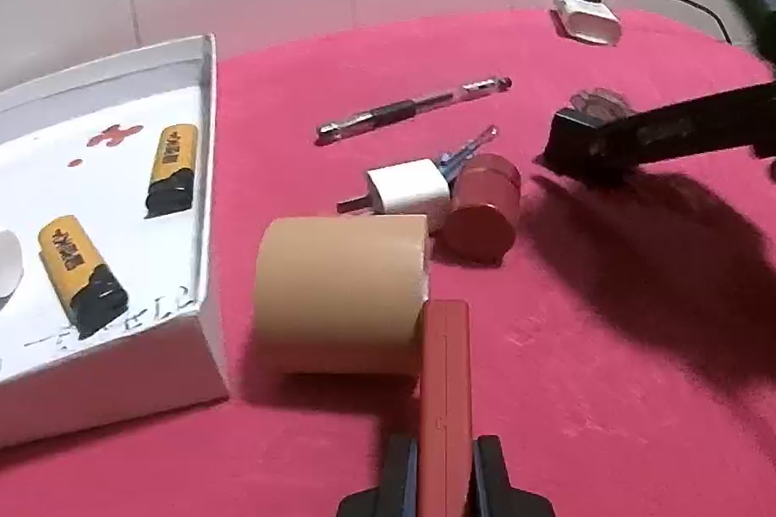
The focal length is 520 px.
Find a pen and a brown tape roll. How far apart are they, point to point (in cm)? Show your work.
Pen: pixel (477, 90), depth ≈ 32.0 cm
Brown tape roll: pixel (341, 288), depth ≈ 14.1 cm
Difference across the image ≈ 15.6 cm
Depth difference = 32.0 - 14.1 = 17.9 cm
Total distance = √(difference across the image² + depth difference²) = √(15.6² + 17.9²) = 23.7 cm
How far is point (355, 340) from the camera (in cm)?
14.4
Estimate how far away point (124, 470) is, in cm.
14.1
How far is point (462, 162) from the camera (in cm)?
24.3
